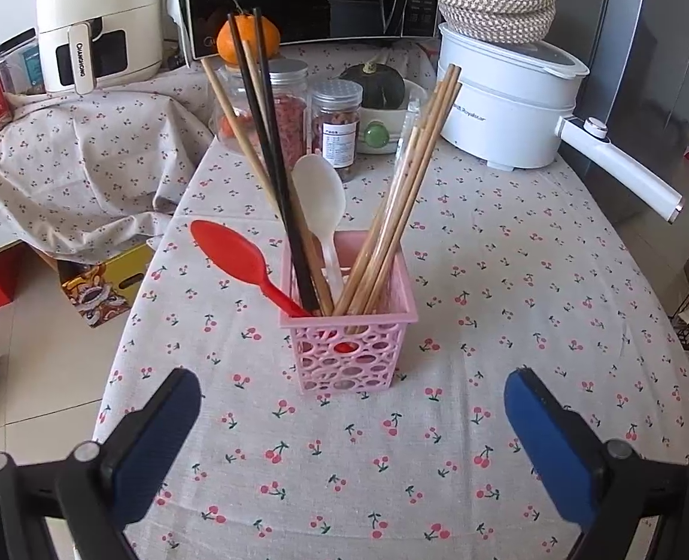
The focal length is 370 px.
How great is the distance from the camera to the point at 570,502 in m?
0.063

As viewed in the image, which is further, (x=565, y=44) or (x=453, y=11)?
(x=565, y=44)

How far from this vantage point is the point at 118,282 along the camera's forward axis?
2.049 ft

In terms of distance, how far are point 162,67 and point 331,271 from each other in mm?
578

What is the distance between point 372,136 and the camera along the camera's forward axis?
0.413 m

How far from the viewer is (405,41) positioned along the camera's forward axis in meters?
0.637

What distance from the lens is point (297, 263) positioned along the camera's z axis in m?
0.232

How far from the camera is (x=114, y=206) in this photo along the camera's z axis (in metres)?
0.557

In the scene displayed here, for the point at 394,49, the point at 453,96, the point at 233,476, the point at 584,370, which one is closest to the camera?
the point at 453,96

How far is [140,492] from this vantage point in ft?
0.220

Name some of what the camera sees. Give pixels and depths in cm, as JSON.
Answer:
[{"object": "pink basket", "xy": [347, 339], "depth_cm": 21.8}, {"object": "red spoon", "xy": [235, 258], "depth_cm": 16.8}, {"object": "white spoon", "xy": [319, 205], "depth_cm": 23.1}, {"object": "tablecloth", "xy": [486, 282], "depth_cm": 35.4}]

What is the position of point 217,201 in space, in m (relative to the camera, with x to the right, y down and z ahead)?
(-0.153, -0.093, 0.417)

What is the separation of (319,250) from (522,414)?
173 mm

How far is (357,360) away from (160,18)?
65.1cm

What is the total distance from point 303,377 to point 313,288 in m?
0.064

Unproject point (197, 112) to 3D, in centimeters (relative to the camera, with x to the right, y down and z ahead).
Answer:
(-25.4, -28.6, 55.2)

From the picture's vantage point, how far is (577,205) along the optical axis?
1.479ft

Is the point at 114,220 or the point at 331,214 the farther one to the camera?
the point at 114,220
